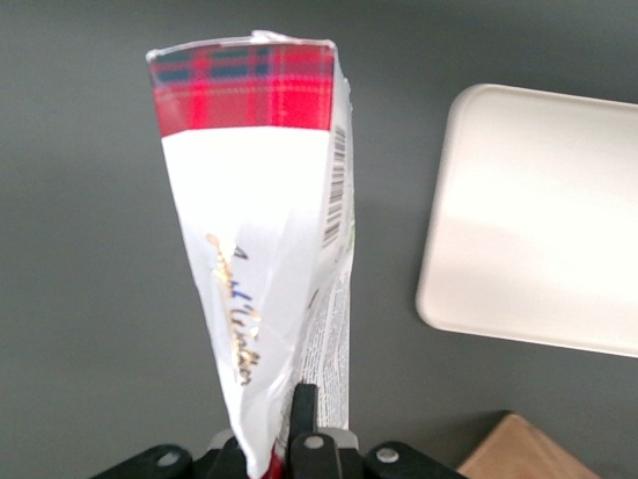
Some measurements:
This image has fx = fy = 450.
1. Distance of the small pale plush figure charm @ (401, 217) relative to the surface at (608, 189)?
I can't see the small pale plush figure charm here.
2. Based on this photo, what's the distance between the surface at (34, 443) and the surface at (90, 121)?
41.8 cm.
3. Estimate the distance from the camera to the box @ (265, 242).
9.5 cm.
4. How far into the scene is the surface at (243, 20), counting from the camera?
46.9 cm.
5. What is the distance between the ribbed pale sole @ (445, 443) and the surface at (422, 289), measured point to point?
I can't find the ribbed pale sole in this picture.
